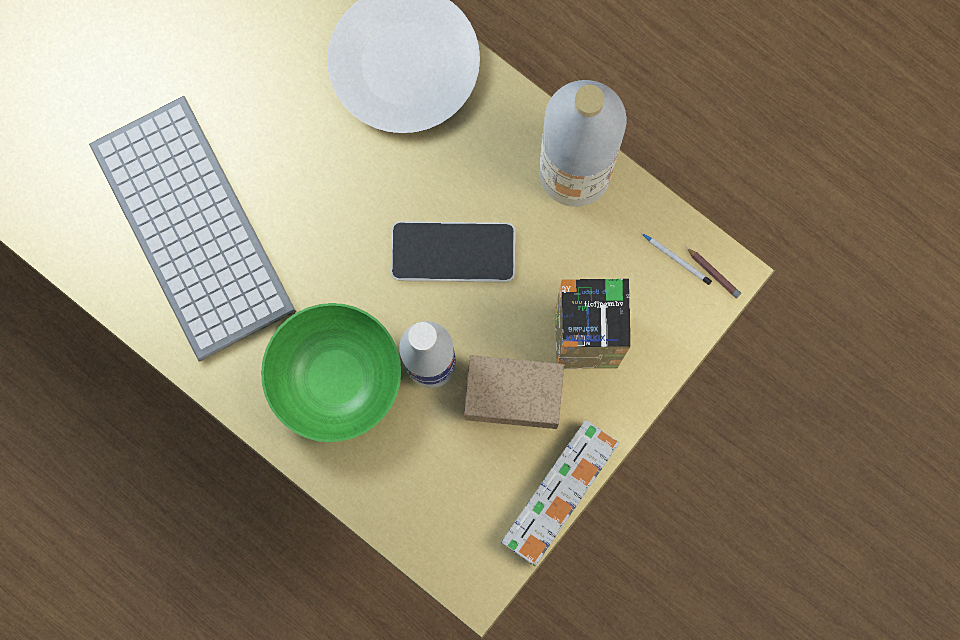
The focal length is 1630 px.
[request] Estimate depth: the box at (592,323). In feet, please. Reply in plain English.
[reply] The box at (592,323) has a depth from the camera of 5.8 ft.
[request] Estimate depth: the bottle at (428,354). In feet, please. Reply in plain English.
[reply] The bottle at (428,354) has a depth from the camera of 5.8 ft.
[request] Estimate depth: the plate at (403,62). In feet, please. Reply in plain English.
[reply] The plate at (403,62) has a depth from the camera of 6.6 ft.
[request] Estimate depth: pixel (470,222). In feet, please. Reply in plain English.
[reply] Pixel (470,222) has a depth from the camera of 6.4 ft.
